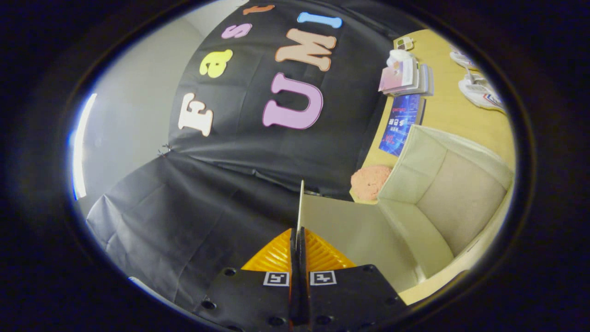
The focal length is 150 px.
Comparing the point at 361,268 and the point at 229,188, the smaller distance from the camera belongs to the point at 361,268.
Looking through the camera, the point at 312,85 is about 66.1 cm away.
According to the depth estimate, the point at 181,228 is 47.2 cm from the camera.
